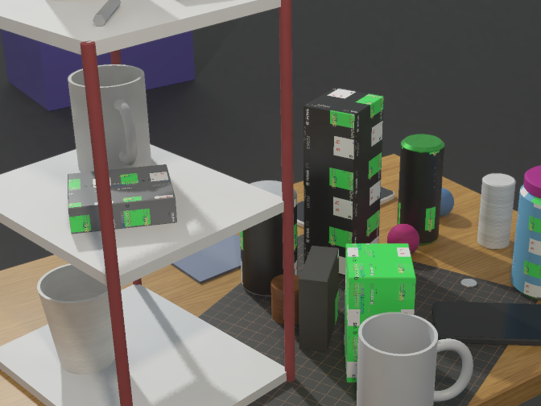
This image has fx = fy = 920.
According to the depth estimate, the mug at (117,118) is 86 cm from the camera.
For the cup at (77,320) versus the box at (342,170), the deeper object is the box.
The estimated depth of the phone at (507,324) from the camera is 99 cm.
